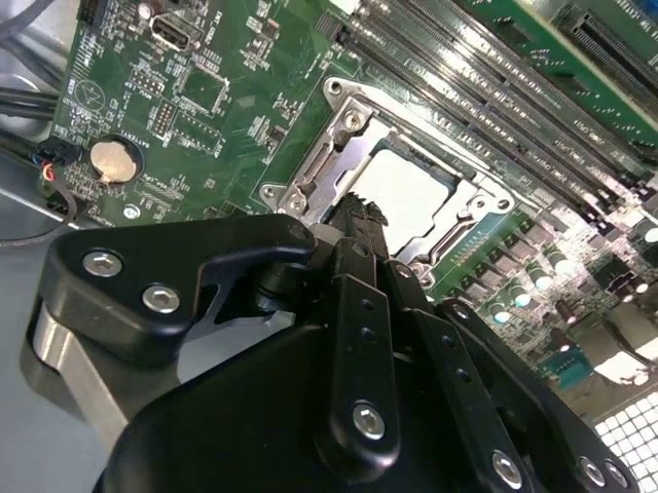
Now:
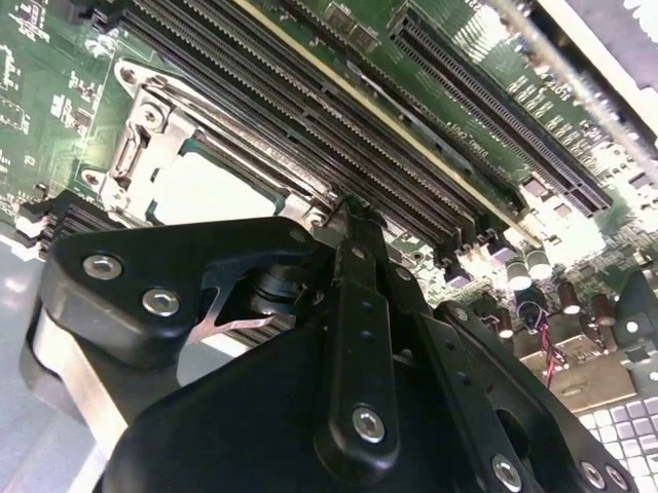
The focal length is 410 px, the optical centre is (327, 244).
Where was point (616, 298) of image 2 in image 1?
out of view
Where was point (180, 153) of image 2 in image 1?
[370, 154]
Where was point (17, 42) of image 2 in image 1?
[239, 73]
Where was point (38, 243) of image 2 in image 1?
hidden
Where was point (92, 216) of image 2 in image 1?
hidden
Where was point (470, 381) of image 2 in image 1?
on the gripper
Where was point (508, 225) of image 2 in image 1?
[656, 175]
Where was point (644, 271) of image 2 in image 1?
out of view
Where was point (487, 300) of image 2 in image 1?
[617, 262]
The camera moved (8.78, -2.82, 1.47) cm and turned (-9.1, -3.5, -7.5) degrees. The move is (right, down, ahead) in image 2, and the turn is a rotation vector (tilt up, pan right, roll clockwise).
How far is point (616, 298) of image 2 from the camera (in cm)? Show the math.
Match in image 1: out of view, so can't triangulate
Depth ≈ 16.7 cm
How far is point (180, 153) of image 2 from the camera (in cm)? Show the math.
Match in image 1: (370, 154)
Lens distortion: small
Without the rotation = (370, 154) rotated by (9.1, 3.5, 7.5) degrees = (415, 90)
Parallax in x = 415 − 180 = 235 px
Pixels from centre = 415 − 327 = 88 px
Depth = (focal length × move right − pixels from centre × move ahead) ÷ parallax = (410 × 8.78 − 88 × 1.47) ÷ 235 = (3599.8 − 129.36) ÷ 235 = 3470.44 ÷ 235 = 14.8 cm
